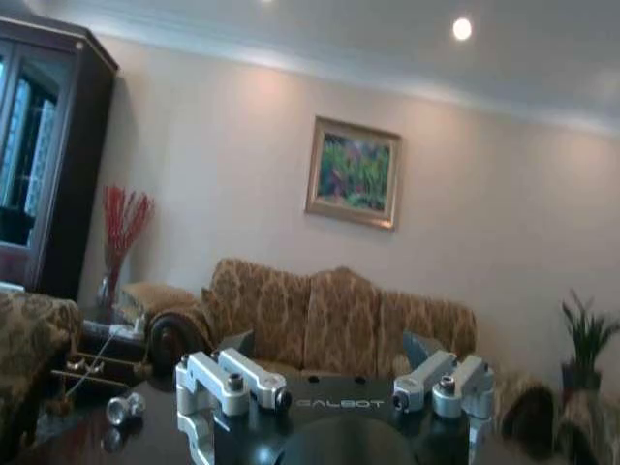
Does pixel column 451, row 26 appear deeper in the image than pixel column 49, row 219?
Answer:
yes
Distance of pixel column 67, row 196 from the lens, in meters? Digits only.
Answer:
2.36
Depth to pixel column 156, row 262, please. In meters, please. Digits only.
Answer:
2.62
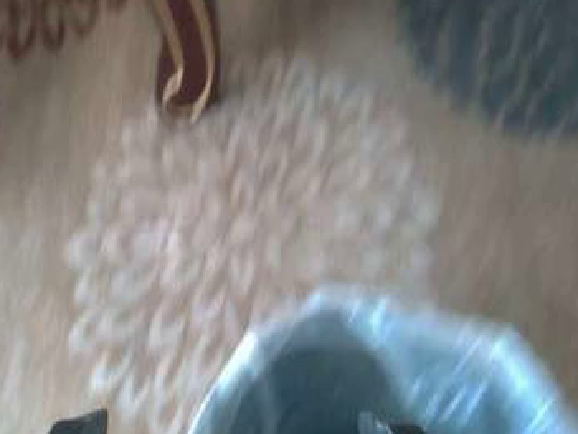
Does pixel column 370, row 235 appear deeper in the image than pixel column 273, row 10?
Answer:
no
Distance of pixel column 575, row 314 from the lens, in meters? Digits only.
Answer:
0.60
Depth to pixel column 483, row 208, please. In meters, please. Digits only.
Answer:
0.66
